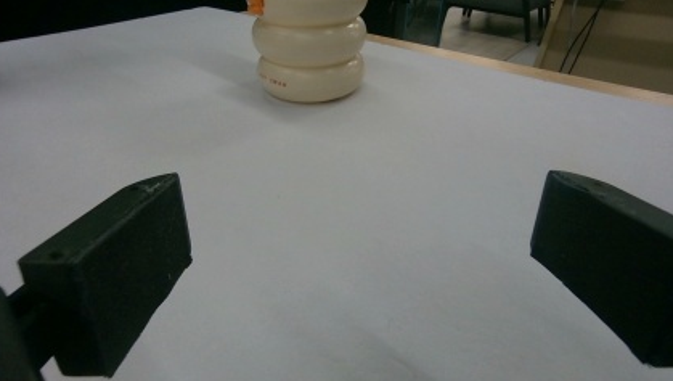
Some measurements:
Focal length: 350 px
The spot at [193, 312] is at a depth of 15.1 cm.
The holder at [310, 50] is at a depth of 28.5 cm.
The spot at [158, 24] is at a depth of 55.1 cm.
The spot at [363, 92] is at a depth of 34.0 cm.
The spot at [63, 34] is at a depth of 50.5 cm.
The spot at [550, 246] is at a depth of 8.1 cm.
